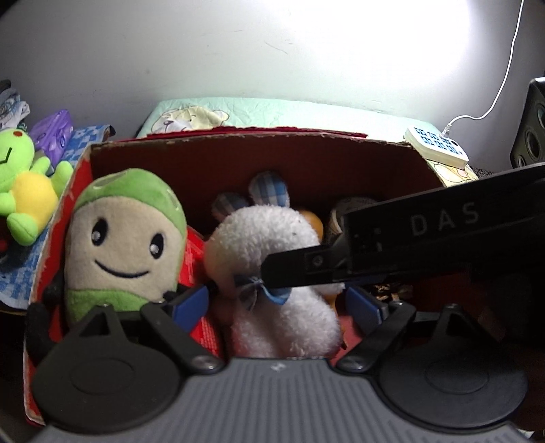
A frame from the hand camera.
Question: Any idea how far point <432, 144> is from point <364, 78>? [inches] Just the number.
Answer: 9.1

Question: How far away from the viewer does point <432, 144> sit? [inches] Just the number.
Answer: 18.5

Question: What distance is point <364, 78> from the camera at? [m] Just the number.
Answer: 0.526

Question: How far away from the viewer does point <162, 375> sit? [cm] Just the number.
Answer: 5.1

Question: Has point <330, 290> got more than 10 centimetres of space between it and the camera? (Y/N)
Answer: Y.

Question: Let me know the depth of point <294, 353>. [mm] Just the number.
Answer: 131

